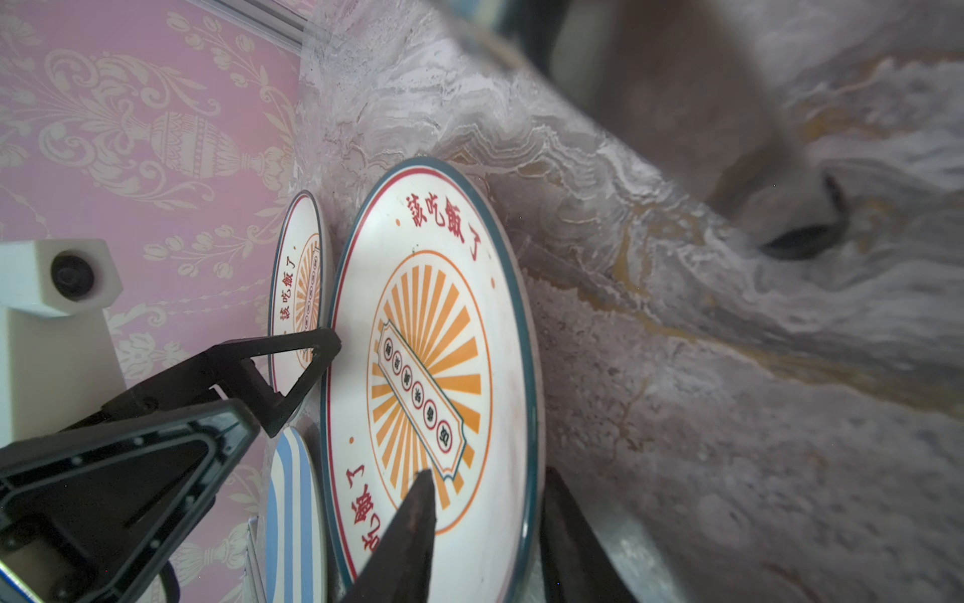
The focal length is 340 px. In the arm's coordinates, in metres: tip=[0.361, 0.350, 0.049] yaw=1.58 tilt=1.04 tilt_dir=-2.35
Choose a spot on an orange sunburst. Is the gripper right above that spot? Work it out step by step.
Orange sunburst: pixel (433, 365)
Spot straight below the gripper: (515, 477)
Error right in the picture ≈ -0.062 m
Error up in the picture ≈ 0.031 m
Picture right, in the arm's axes = (cos(yaw), sin(yaw)) = (cos(1.58), sin(1.58)) = (-0.009, 1.000)
Picture up, in the arm's axes = (-sin(yaw), cos(yaw)) = (-1.000, -0.009)
Move = error right * picture right + error up * picture up = -0.062 * (-0.009, 1.000) + 0.031 * (-1.000, -0.009) = (-0.030, -0.062) m
Goal = tip + move = (0.361, 0.350) + (-0.030, -0.062) = (0.331, 0.288) m
Distance to move = sqrt((-0.030)^2 + (-0.062)^2) = 0.069 m
Lined up (within 0.02 m)? 0.069 >= 0.02, so no
